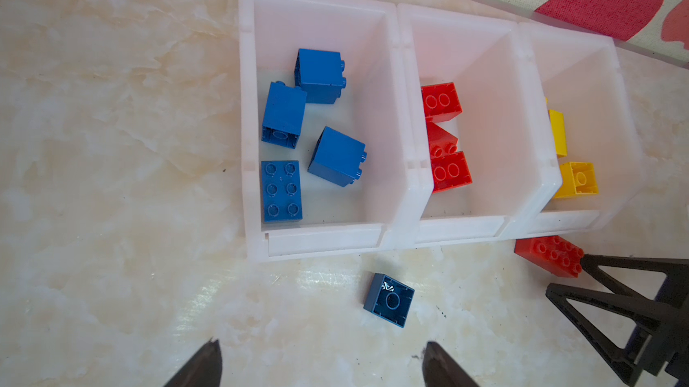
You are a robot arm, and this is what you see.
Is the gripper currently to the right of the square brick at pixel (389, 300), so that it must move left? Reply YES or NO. NO
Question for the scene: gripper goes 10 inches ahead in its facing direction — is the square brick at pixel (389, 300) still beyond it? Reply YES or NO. NO
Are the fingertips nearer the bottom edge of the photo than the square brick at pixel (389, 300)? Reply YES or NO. YES
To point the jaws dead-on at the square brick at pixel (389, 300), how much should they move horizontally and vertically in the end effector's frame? right 2.3 inches, down 3.6 inches
